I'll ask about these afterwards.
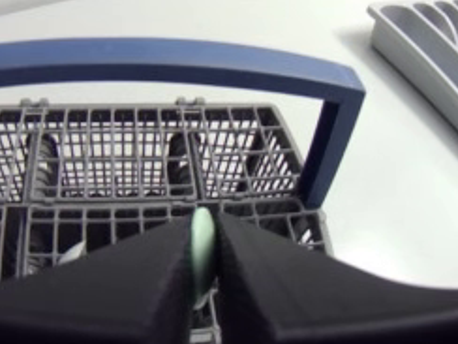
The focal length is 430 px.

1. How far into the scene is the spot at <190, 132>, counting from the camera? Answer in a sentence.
From the lens, the spot at <190, 132> is about 25.6 centimeters away.
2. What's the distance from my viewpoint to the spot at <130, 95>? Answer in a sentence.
The range from the camera to the spot at <130, 95> is 43.0 centimeters.
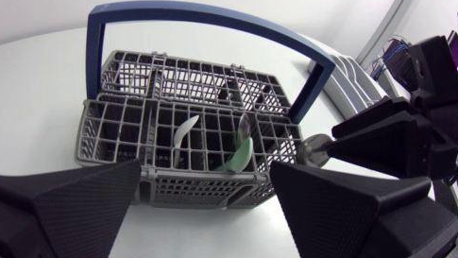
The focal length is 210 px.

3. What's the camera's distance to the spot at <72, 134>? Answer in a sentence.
Measured from the camera, the spot at <72, 134> is 25.2 centimeters away.
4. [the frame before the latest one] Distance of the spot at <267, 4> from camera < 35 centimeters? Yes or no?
No.
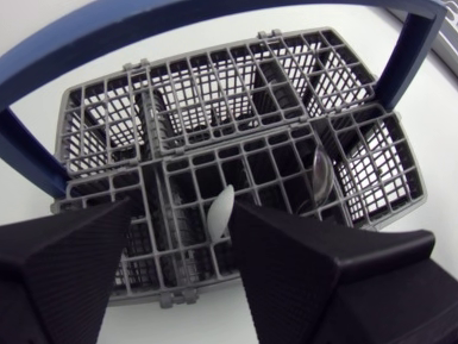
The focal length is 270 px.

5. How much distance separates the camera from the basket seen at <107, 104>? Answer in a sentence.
The distance from the camera to the basket seen at <107, 104> is 15.6 centimeters.
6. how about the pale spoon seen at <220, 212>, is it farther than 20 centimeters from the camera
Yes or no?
No.
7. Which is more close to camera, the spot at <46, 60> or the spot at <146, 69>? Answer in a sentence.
For the spot at <46, 60> versus the spot at <146, 69>, closer to the camera is the spot at <46, 60>.
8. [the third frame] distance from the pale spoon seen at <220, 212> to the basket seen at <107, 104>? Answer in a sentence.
A string stretched from the pale spoon seen at <220, 212> to the basket seen at <107, 104> would measure 10.2 centimeters.
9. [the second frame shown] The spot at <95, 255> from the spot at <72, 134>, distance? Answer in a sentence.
A straight line from the spot at <95, 255> to the spot at <72, 134> would be 26.5 centimeters long.
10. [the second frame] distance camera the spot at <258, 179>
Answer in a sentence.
From where the picture was taken, the spot at <258, 179> is about 18.0 centimeters away.
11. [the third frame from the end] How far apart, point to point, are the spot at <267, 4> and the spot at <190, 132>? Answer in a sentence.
A straight line from the spot at <267, 4> to the spot at <190, 132> would be 40.8 centimeters long.
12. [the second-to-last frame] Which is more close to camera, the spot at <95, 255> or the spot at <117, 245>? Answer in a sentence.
Between the spot at <95, 255> and the spot at <117, 245>, the one closer to the camera is the spot at <95, 255>.
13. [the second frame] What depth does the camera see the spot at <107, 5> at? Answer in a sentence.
The spot at <107, 5> has a depth from the camera of 11.2 centimeters.
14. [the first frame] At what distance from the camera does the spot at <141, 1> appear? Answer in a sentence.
Judging by eye, the spot at <141, 1> is 54.2 centimeters from the camera.
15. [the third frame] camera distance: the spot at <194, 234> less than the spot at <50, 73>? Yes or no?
No.
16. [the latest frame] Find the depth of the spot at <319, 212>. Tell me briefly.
The depth at the spot at <319, 212> is 13.6 centimeters.
